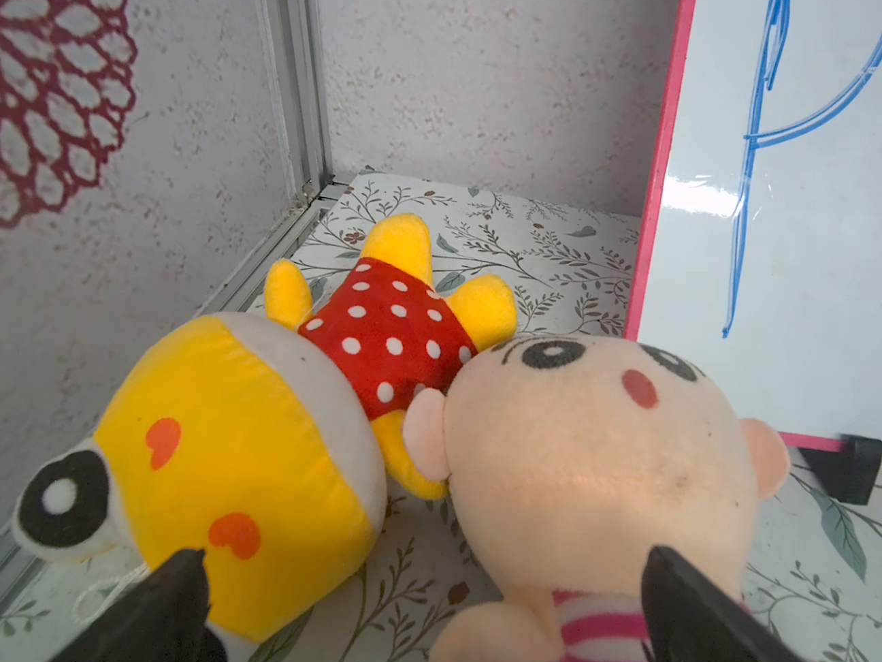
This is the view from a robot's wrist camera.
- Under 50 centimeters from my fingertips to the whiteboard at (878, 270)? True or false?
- True.
